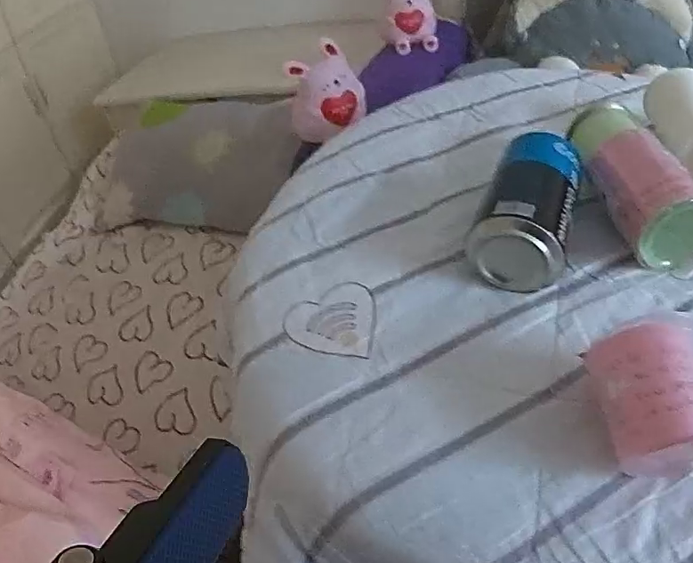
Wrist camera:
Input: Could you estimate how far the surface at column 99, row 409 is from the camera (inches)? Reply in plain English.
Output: Maybe 36.1 inches.
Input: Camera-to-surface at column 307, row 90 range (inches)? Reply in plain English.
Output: Roughly 29.6 inches.
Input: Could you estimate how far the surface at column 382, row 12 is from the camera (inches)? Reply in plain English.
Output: The surface at column 382, row 12 sits about 39.0 inches away.
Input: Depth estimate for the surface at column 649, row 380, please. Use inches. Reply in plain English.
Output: I'd estimate 9.0 inches.
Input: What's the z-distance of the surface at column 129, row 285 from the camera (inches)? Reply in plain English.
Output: Close to 44.5 inches.
